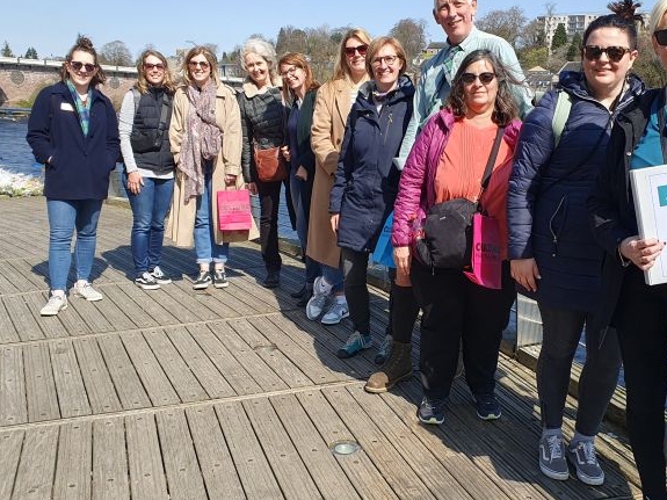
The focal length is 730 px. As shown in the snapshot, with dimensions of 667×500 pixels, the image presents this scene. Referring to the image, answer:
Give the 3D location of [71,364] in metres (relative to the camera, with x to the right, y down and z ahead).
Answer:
(-1.50, 0.66, 4.35)

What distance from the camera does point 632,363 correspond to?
2.28m

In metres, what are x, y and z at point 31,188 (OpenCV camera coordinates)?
(-4.87, -1.00, 12.30)

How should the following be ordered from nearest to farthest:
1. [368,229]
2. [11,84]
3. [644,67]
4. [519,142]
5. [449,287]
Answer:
[519,142] → [449,287] → [368,229] → [644,67] → [11,84]

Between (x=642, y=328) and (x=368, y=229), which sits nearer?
(x=642, y=328)

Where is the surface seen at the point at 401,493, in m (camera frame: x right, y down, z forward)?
(0.27, 0.94, 2.81)

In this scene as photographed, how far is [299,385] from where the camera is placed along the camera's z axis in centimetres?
393

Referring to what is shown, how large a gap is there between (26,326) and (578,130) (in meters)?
3.97

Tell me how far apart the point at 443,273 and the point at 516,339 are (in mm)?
1188

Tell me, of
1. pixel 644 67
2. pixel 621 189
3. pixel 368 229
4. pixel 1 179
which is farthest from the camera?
pixel 644 67

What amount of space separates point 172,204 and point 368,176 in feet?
7.72

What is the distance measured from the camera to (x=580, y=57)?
2641 mm

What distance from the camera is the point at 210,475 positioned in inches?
119

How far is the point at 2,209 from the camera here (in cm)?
1068

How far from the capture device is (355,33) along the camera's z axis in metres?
4.25

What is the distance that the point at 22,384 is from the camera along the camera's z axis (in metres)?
4.06

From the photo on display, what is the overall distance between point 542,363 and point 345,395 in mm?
1190

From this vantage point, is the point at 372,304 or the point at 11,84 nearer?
the point at 372,304

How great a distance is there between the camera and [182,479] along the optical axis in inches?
118

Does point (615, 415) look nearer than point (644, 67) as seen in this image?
Yes

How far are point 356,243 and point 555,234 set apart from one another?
1.50 metres

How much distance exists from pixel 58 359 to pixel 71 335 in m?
0.44

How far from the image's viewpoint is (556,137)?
2632mm
